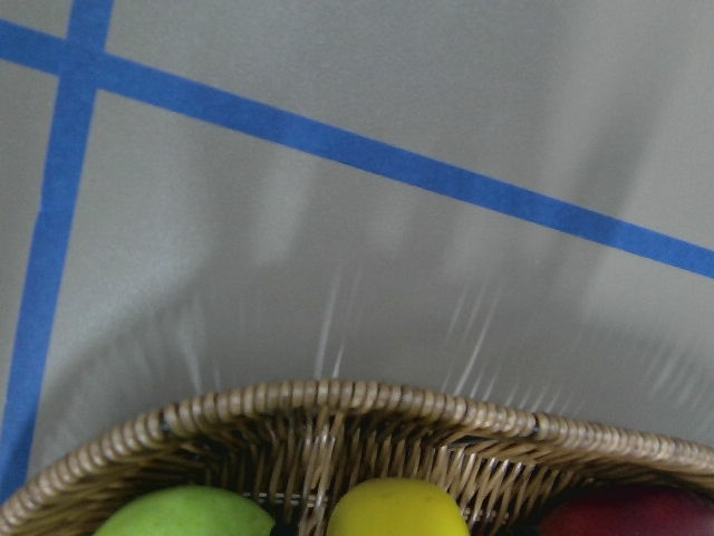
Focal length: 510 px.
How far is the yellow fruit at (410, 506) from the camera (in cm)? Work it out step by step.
Real span: about 3.7 cm
Endpoints: (336, 506), (457, 506)
Apparent span = 457 - 336 = 121 px
Depth = focal length * real span / apparent span = 510 * 3.7 / 121 = 15.6 cm
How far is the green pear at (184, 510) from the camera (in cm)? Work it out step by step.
Real span: about 4.1 cm
Endpoints: (118, 510), (263, 510)
Apparent span = 263 - 118 = 145 px
Depth = focal length * real span / apparent span = 510 * 4.1 / 145 = 14.4 cm
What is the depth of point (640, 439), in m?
0.156
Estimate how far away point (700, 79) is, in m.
0.169
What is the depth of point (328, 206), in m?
0.163
